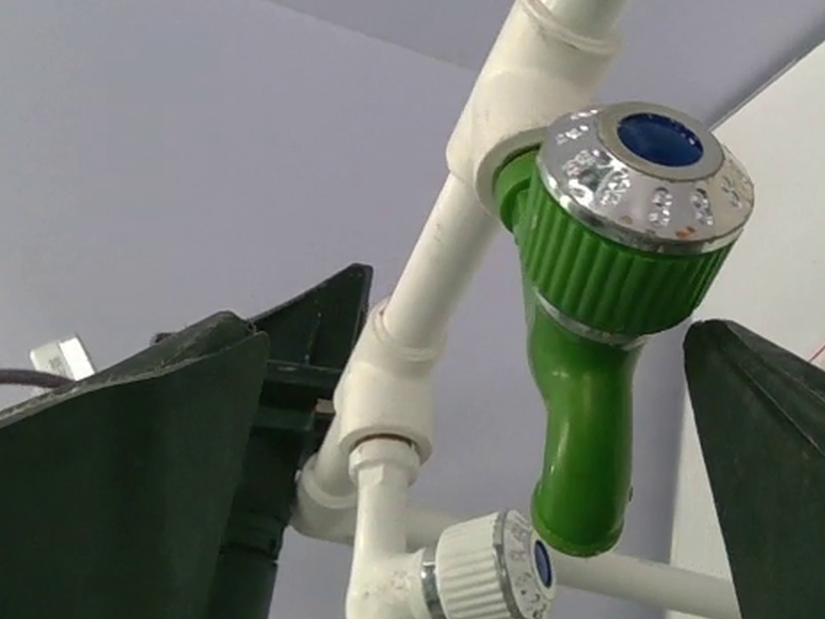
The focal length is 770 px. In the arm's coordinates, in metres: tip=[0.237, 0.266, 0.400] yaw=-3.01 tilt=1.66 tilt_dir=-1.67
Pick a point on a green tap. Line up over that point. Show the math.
Green tap: pixel (587, 370)
Spot straight below the gripper: (556, 361)
Offset right in the picture ≈ 0.003 m
Offset up in the picture ≈ -0.003 m
Picture right, in the arm's axes = (cos(yaw), sin(yaw)) = (cos(-3.01), sin(-3.01)) = (-0.991, -0.131)
Picture up, in the arm's axes = (-sin(yaw), cos(yaw)) = (0.131, -0.991)
Move = offset right * picture right + offset up * picture up = 0.003 * (-0.991, -0.131) + (-0.003) * (0.131, -0.991) = (-0.003, 0.003) m
Goal = tip + move = (0.237, 0.266) + (-0.003, 0.003) = (0.234, 0.269) m
Length of the move = sqrt((-0.003)^2 + 0.003^2) = 0.004 m
Lined up to begin with (within 0.02 m)? 0.004 < 0.02, so yes
